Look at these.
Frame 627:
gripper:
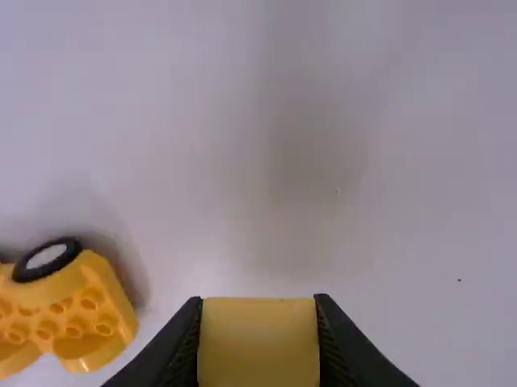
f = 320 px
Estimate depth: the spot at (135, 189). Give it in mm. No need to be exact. 133
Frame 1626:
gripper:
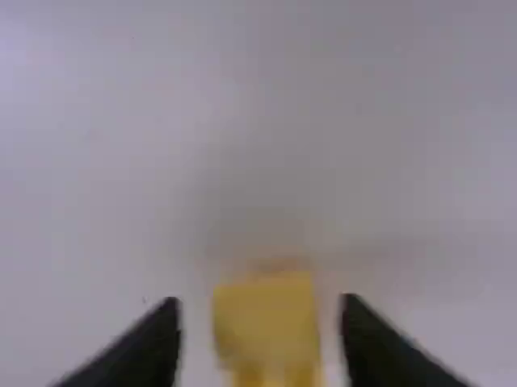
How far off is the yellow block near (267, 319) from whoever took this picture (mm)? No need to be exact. 89
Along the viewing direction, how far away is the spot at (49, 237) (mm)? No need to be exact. 119
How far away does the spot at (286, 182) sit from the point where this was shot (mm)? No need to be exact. 102
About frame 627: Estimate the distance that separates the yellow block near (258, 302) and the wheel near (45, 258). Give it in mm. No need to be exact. 109
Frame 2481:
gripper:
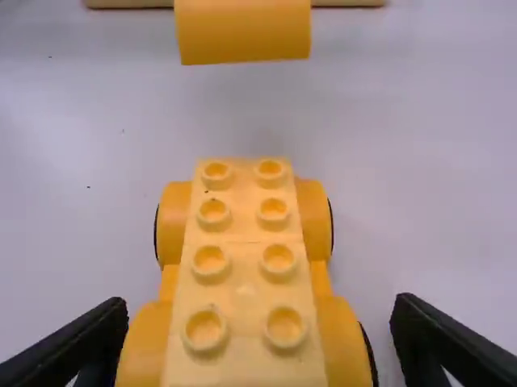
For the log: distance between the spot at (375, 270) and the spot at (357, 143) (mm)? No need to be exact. 85
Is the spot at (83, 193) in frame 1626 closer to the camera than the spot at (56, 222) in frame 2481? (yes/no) Yes
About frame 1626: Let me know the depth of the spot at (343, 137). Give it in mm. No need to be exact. 95
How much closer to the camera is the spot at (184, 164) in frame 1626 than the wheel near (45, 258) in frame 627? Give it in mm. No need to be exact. 36
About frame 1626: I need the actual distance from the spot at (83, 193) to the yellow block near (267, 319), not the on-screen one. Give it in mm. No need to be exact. 77
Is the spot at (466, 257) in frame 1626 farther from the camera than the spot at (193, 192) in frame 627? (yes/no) No
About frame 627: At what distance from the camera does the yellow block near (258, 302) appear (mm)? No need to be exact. 89
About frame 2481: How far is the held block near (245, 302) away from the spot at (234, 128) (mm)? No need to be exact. 139
